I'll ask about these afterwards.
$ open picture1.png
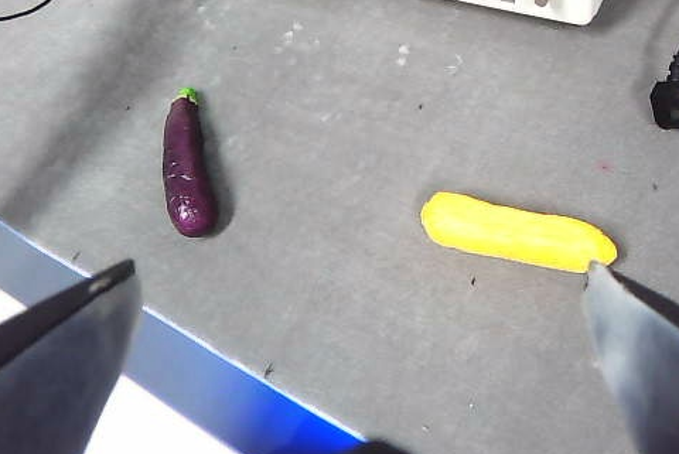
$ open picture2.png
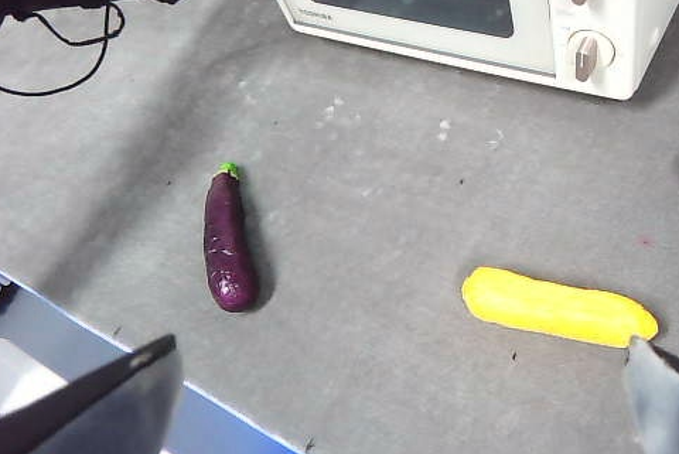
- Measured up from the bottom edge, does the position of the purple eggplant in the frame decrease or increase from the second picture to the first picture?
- increase
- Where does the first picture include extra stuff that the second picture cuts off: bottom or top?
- bottom
